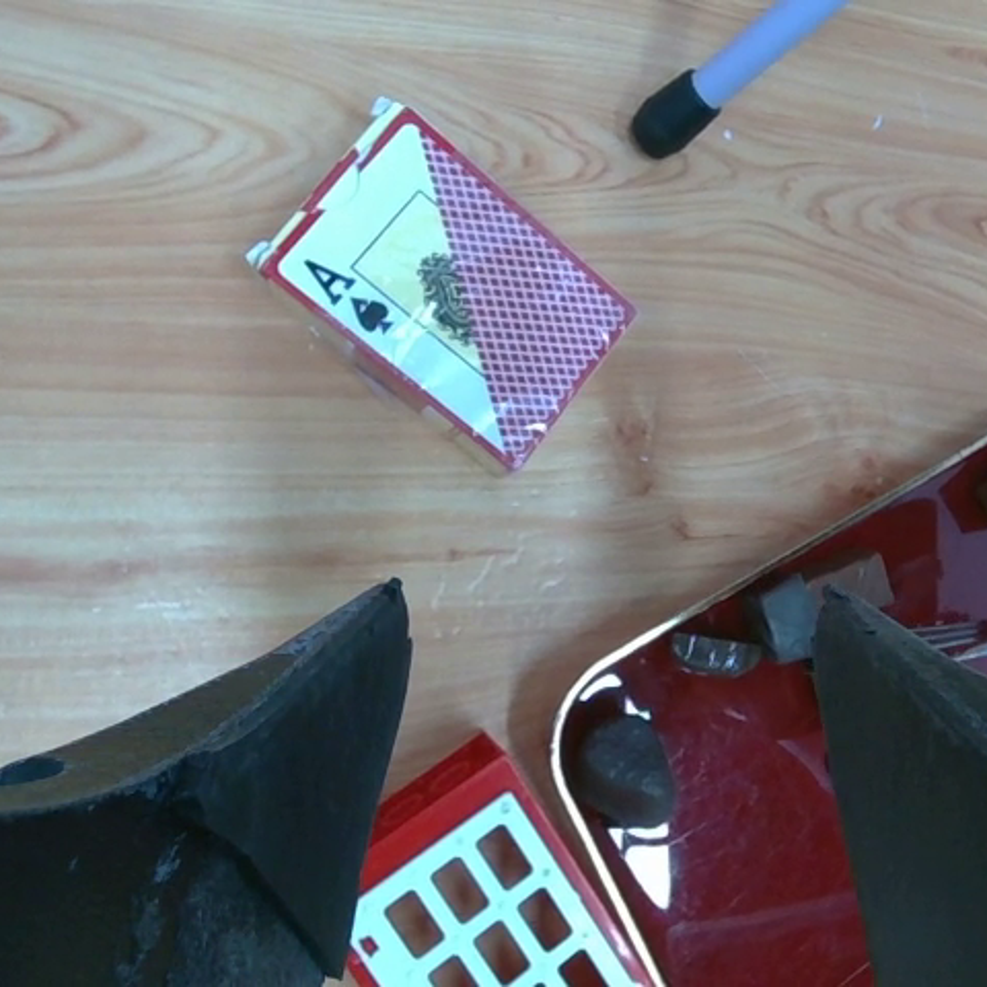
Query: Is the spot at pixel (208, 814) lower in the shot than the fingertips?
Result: yes
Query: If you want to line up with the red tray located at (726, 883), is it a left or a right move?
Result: right
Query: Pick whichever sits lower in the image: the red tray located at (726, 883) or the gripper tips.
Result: the red tray located at (726, 883)
